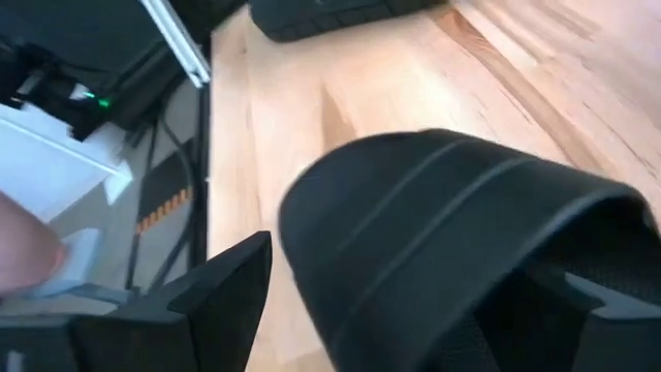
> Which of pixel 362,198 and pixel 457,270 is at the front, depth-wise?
Pixel 457,270
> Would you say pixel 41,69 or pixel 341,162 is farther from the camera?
Pixel 41,69
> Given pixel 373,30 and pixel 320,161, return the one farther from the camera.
Pixel 373,30
